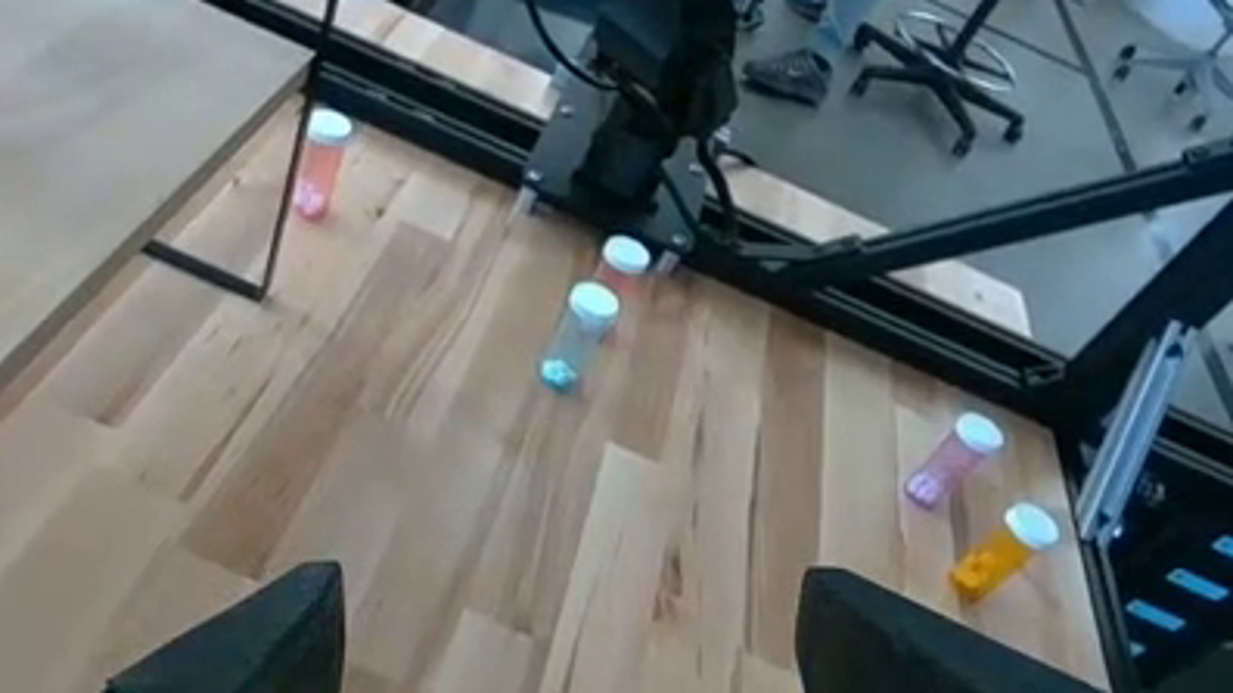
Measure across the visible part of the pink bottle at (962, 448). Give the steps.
True size ≈ 6.9 cm
Edges: (910, 501), (992, 419)
Size in pixels = √((992 - 910)² + (501 - 419)²) = 116 px
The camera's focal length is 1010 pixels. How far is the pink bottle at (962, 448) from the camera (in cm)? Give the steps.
Depth = focal length · true size / size in pixels = 1010 · 6.9 / 116 = 60.1 cm
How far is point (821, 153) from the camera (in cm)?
270.3
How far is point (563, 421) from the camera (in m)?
0.568
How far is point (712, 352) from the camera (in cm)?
65.6
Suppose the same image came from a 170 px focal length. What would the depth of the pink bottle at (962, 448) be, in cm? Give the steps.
Depth = focal length · true size / size in pixels = 170 · 6.9 / 116 = 10.1 cm
